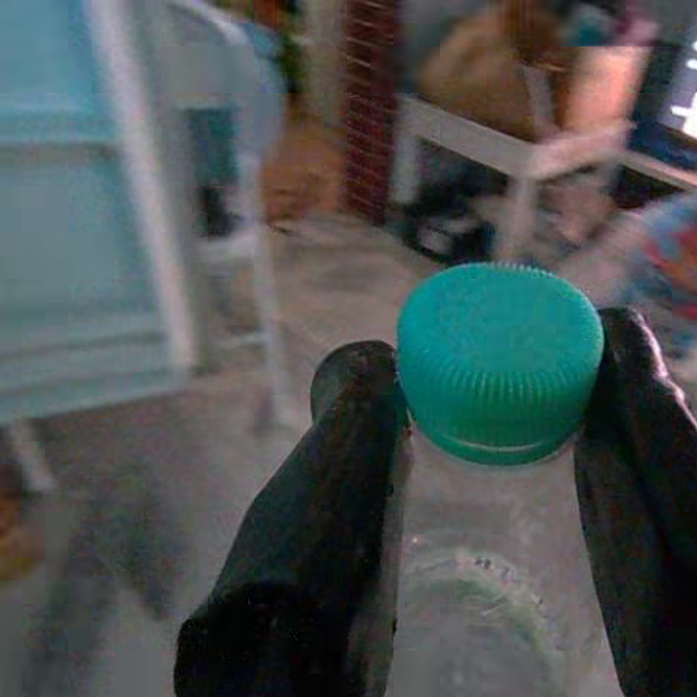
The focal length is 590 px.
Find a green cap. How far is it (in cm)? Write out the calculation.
Position in the image: (501, 356)
Edge pixels: (397, 353), (596, 376)
Size in pixels = sqrt((596 - 397)^2 + (376 - 353)^2) = 200 px
Actual size ≈ 2.7 cm
Depth = focal length * actual size / size in pixels = 590 * 2.7 / 200 = 8.0 cm
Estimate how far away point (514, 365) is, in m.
0.07
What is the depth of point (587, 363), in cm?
7.6
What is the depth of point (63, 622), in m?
0.83
